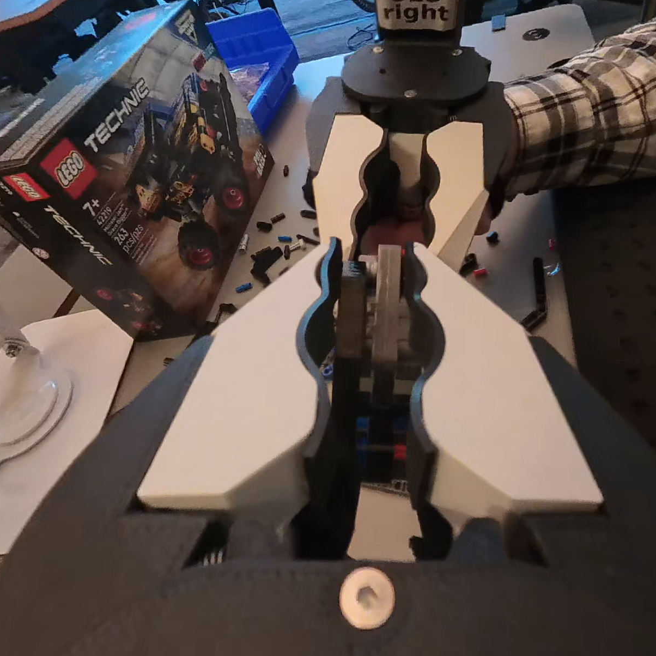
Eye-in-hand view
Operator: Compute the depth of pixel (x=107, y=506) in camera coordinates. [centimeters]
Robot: About 6.8 centimeters.
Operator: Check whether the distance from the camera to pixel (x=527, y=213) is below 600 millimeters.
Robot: Yes.
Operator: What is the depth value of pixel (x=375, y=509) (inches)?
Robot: The depth is 11.0 inches.
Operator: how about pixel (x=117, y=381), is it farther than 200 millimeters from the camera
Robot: Yes.
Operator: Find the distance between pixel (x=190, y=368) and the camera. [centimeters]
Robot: Close to 9.0 centimeters.
